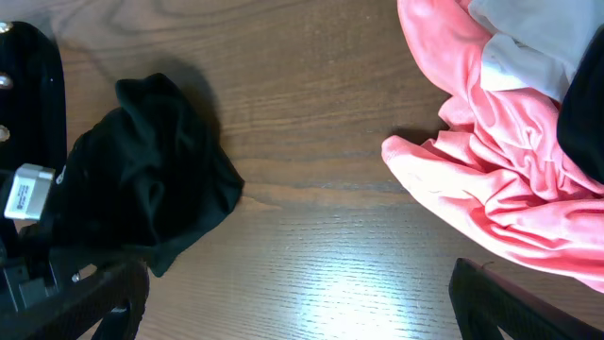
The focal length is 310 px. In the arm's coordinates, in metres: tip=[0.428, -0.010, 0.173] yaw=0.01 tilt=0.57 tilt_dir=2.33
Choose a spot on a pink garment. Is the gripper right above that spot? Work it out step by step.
Pink garment: at (494, 178)
Spot straight below the gripper: (386, 206)
Gap right in the picture ≈ 0.075 m
Gap up in the picture ≈ 0.027 m
Picture right, in the arm's axes = (cos(yaw), sin(yaw)) = (cos(0.01), sin(0.01)) = (1.000, 0.010)
Picture up, in the arm's axes = (-sin(yaw), cos(yaw)) = (-0.010, 1.000)
Move = gap right × picture right + gap up × picture up = 0.075 × (1.000, 0.010) + 0.027 × (-0.010, 1.000) = (0.075, 0.028) m
Target = tip + move = (0.428, -0.010) + (0.075, 0.028) = (0.503, 0.018) m
Distance to move = √(0.075² + 0.028²) = 0.080 m
Lined up (within 0.02 m)? 0.080 ≥ 0.02, so no
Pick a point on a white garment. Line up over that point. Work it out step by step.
White garment: at (544, 29)
Spot straight below the gripper: (386, 206)
Gap right in the picture ≈ 0.096 m
Gap up in the picture ≈ 0.116 m
Picture right, in the arm's axes = (cos(yaw), sin(yaw)) = (cos(0.01), sin(0.01)) = (1.000, 0.010)
Picture up, in the arm's axes = (-sin(yaw), cos(yaw)) = (-0.010, 1.000)
Move = gap right × picture right + gap up × picture up = 0.096 × (1.000, 0.010) + 0.116 × (-0.010, 1.000) = (0.095, 0.117) m
Target = tip + move = (0.428, -0.010) + (0.095, 0.117) = (0.523, 0.107) m
Distance to move = √(0.095² + 0.117²) = 0.151 m
Lined up before the move (within 0.02 m)? 0.151 ≥ 0.02, so no
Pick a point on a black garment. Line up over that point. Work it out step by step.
Black garment: at (147, 192)
Spot straight below the gripper: (386, 206)
Gap right in the picture ≈ -0.214 m
Gap up in the picture ≈ 0.007 m
Picture right, in the arm's axes = (cos(yaw), sin(yaw)) = (cos(0.01), sin(0.01)) = (1.000, 0.010)
Picture up, in the arm's axes = (-sin(yaw), cos(yaw)) = (-0.010, 1.000)
Move = gap right × picture right + gap up × picture up = -0.214 × (1.000, 0.010) + 0.007 × (-0.010, 1.000) = (-0.214, 0.005) m
Target = tip + move = (0.428, -0.010) + (-0.214, 0.005) = (0.214, -0.005) m
Distance to move = √((-0.214)² + 0.005²) = 0.214 m
Lined up before the move (within 0.02 m)? 0.214 ≥ 0.02, so no
